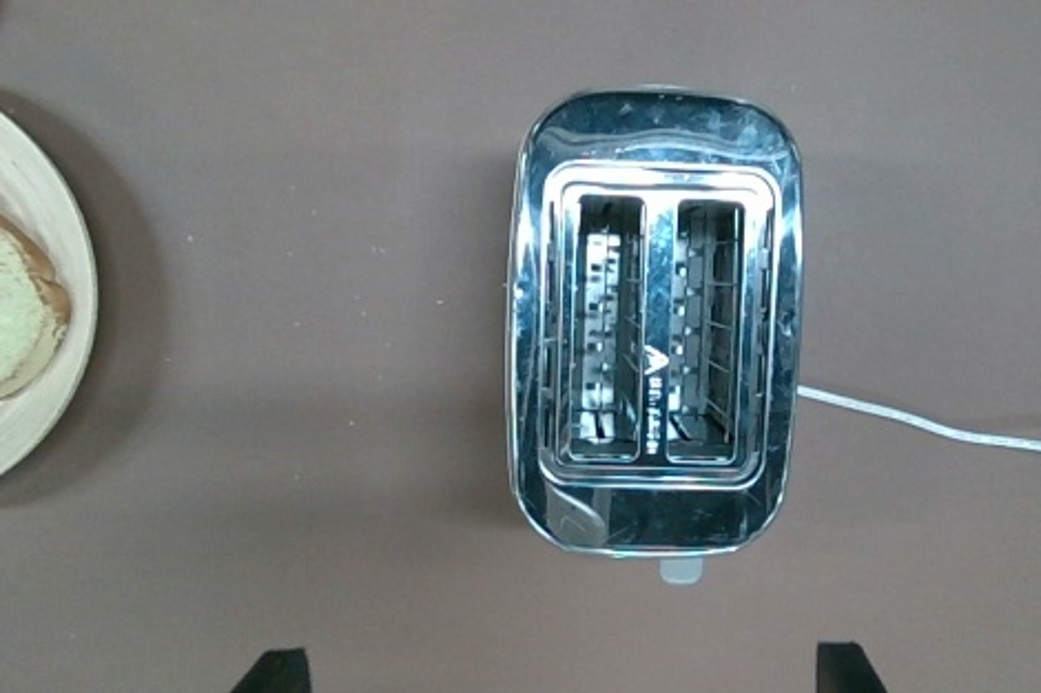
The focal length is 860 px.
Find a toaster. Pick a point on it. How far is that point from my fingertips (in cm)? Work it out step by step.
Where the fingertips would meet: at (565, 660), depth ≈ 16.4 cm
Toaster: at (656, 202), depth ≈ 44.2 cm
Forward = object depth − fingertip depth = 44.2 − 16.4 = 27.8 cm
Right of the fingertips ≈ 2.9 cm
Down from the fingertips ≈ -13.5 cm
Distance = √(forward² + right² + down²) = √(27.8² + 2.9² + (-13.5)²) = 31.0 cm
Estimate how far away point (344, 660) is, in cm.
64.0
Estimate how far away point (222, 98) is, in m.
0.598
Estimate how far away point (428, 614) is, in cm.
64.1
